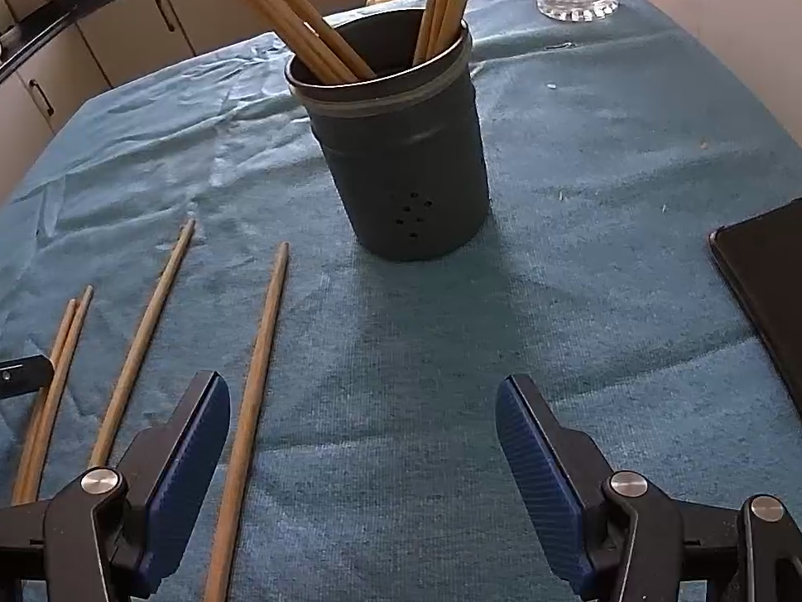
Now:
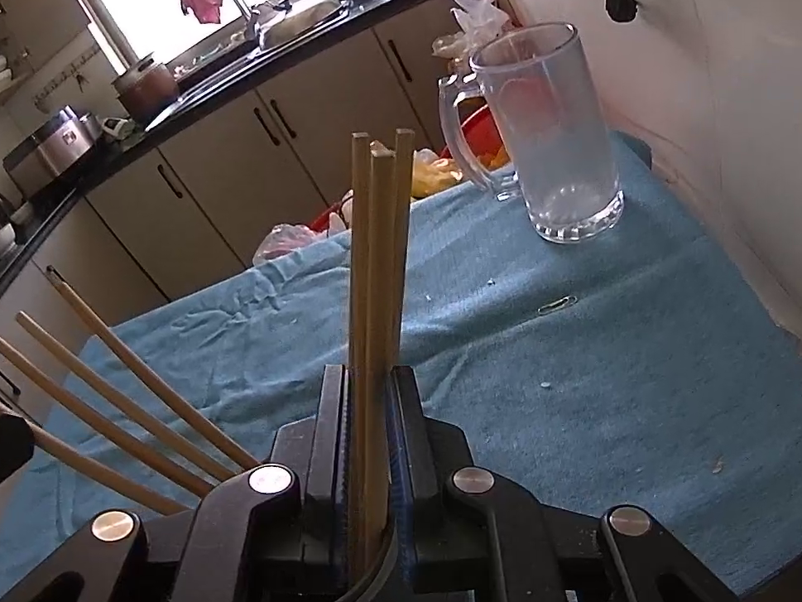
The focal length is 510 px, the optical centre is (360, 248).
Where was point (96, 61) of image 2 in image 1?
out of view
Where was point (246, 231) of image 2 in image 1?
hidden
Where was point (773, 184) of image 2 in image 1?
[745, 35]
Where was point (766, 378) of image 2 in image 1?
[737, 107]
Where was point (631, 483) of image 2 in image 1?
[630, 146]
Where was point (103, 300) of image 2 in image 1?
hidden
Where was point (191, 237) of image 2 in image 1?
hidden
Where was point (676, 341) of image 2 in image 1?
[661, 76]
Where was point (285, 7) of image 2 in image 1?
out of view
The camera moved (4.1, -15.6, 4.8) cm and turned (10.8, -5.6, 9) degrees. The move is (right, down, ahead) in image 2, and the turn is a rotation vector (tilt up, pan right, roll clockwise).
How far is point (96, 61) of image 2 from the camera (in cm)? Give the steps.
In image 1: out of view, so can't triangulate
Estimated depth ≈ 180.0 cm
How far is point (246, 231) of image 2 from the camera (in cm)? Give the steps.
In image 1: hidden, so can't triangulate
Estimated depth ≈ 162.2 cm
